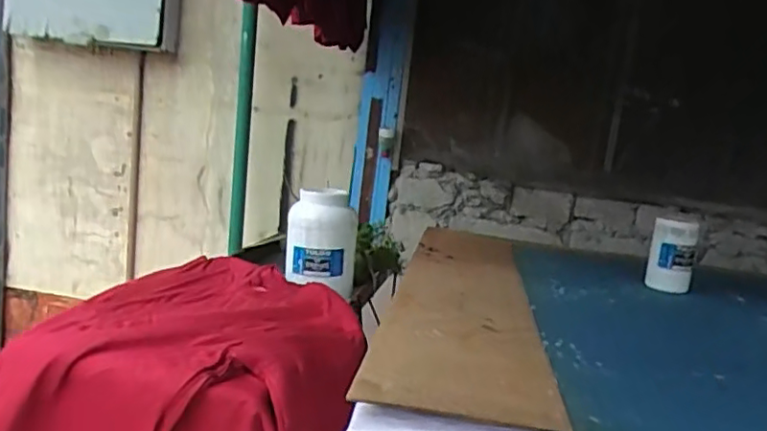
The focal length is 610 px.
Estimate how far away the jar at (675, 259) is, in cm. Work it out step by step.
Opposite edges: (680, 217), (666, 292)
Physical size ≈ 17.6 cm
Apparent size = sqrt((680 - 666)^2 + (292 - 217)^2) = 76 px
Depth = focal length * physical size / apparent size = 610 * 17.6 / 76 = 141.3 cm
